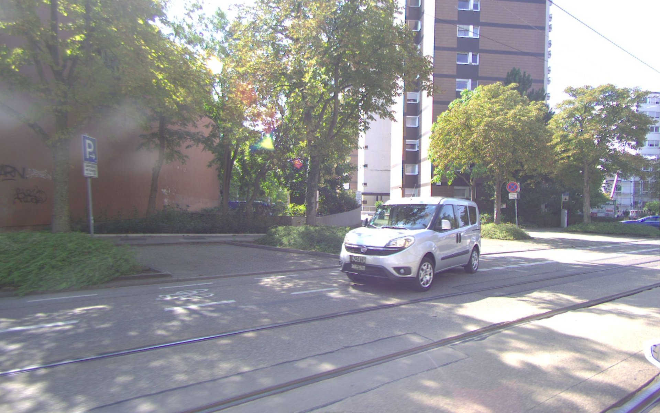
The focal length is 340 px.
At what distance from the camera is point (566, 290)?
6.40 m

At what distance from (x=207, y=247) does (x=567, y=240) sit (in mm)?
17070

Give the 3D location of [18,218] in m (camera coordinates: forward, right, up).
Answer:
(12.38, -11.51, -0.34)

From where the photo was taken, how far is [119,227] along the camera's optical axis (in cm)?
1443

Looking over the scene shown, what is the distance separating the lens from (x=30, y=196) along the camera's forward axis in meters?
13.0

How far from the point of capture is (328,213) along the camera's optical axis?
92.4ft

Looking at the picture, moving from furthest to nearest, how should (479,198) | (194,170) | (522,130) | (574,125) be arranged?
1. (479,198)
2. (194,170)
3. (574,125)
4. (522,130)

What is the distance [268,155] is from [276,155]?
60.7 inches

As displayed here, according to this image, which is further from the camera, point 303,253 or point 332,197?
point 332,197

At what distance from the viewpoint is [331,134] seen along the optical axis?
13015 mm

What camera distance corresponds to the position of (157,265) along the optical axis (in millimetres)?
8157

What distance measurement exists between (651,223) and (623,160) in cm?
466

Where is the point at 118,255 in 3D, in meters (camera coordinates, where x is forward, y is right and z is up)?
(7.14, -4.52, -0.93)

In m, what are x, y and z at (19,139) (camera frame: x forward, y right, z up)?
(12.40, -11.47, 2.45)

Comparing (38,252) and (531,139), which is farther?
(531,139)

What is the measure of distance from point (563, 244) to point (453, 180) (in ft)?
68.1

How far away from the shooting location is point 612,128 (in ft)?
75.4

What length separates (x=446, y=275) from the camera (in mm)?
7583

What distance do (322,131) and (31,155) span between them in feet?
36.7

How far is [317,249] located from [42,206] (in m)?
11.5

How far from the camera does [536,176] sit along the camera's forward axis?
27.4 metres

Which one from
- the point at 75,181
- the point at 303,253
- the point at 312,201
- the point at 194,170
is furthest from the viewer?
the point at 194,170

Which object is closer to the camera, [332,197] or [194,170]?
[332,197]
